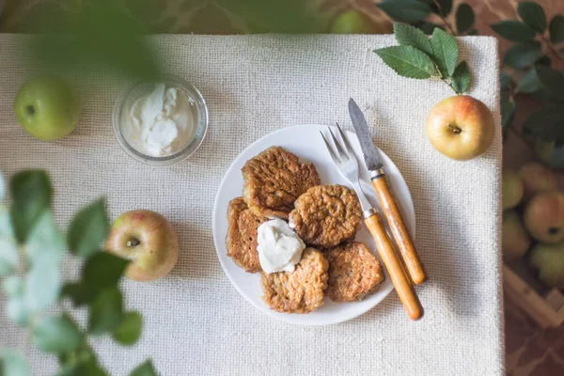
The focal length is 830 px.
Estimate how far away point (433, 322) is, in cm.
86.8
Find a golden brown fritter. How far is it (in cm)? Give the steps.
Position in the image: (276, 181)
Endpoints: (244, 200), (311, 164)
Apparent size = sqrt((311 - 244)**2 + (200 - 164)**2) = 76 px
Actual size ~ 7.9 cm
Distance from the camera = focal length * actual size / apparent size = 830 * 7.9 / 76 = 86.3 cm
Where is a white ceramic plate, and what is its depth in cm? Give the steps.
Position in the image: (328, 174)
Endpoints: (302, 324), (307, 125)
Apparent size = sqrt((307 - 302)**2 + (324 - 125)**2) = 199 px
Actual size ~ 20.9 cm
Distance from the camera = focal length * actual size / apparent size = 830 * 20.9 / 199 = 87.2 cm
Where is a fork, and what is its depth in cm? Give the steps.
Position in the image: (374, 223)
Endpoints: (329, 127), (417, 319)
Apparent size = sqrt((417 - 329)**2 + (319 - 127)**2) = 211 px
Actual size ~ 21.4 cm
Distance from the camera = focal length * actual size / apparent size = 830 * 21.4 / 211 = 84.2 cm
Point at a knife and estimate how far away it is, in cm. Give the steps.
Position in the image: (386, 195)
Endpoints: (349, 100), (418, 284)
Apparent size = sqrt((418 - 349)**2 + (284 - 100)**2) = 197 px
Actual size ~ 20.2 cm
Distance from the camera = focal length * actual size / apparent size = 830 * 20.2 / 197 = 85.1 cm
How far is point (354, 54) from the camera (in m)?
0.891
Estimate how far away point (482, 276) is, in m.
0.870
